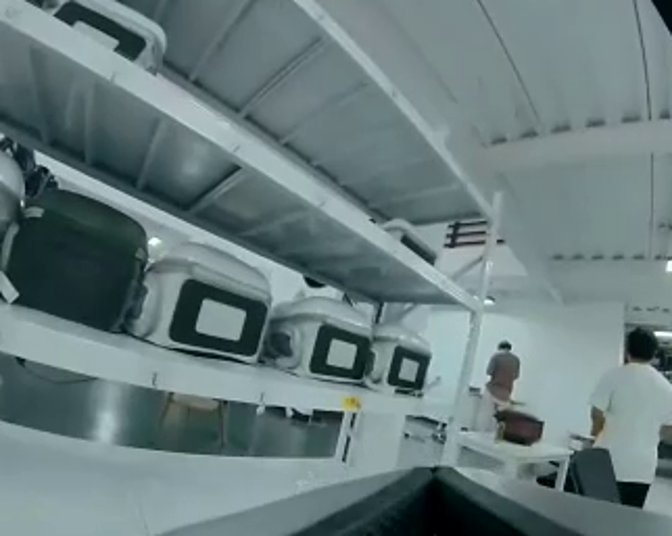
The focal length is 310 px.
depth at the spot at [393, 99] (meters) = 0.88
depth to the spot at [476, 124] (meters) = 2.15
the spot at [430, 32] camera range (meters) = 1.62
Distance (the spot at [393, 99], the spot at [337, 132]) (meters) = 0.34
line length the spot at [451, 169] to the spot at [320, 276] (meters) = 0.73
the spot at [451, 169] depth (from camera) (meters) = 1.08
